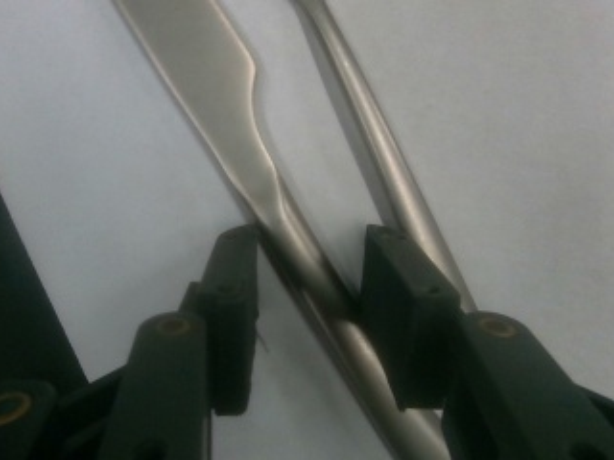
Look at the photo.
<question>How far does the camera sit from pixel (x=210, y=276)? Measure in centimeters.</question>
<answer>roughly 7.5 centimeters</answer>
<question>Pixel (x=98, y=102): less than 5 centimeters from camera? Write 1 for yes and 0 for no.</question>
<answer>0</answer>
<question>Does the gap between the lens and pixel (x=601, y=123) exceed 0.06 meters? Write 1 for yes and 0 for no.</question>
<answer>1</answer>
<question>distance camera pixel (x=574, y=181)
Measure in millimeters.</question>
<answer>roughly 118 millimeters</answer>
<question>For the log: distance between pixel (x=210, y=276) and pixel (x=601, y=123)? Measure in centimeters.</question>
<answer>roughly 11.1 centimeters</answer>
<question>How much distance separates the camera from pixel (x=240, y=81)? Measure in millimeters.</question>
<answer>roughly 107 millimeters</answer>
